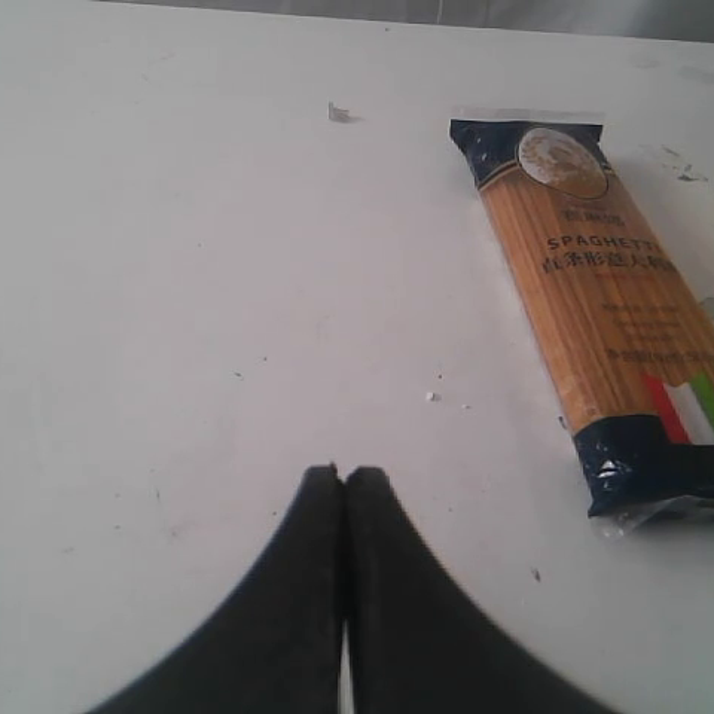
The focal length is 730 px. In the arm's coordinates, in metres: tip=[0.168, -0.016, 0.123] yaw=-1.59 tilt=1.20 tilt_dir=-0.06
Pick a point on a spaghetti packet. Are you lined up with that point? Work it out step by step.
Spaghetti packet: pixel (622, 326)
Spot straight below the gripper: below the image
Gap right in the image: about 0.148 m
Gap up in the image: about 0.195 m
Image right, in the arm's axes = (cos(yaw), sin(yaw)) = (cos(-1.59), sin(-1.59)) = (-0.019, -1.000)
Image up, in the arm's axes = (-sin(yaw), cos(yaw)) = (1.000, -0.019)
Move = gap right * image right + gap up * image up = 0.148 * (-0.019, -1.000) + 0.195 * (1.000, -0.019) = (0.192, -0.152) m
Target = tip + move = (0.168, -0.016) + (0.192, -0.152) = (0.360, -0.168) m
Length of the move = sqrt(0.192^2 + (-0.152)^2) = 0.245 m
Lined up (within 0.02 m)? 0.245 >= 0.02, so no
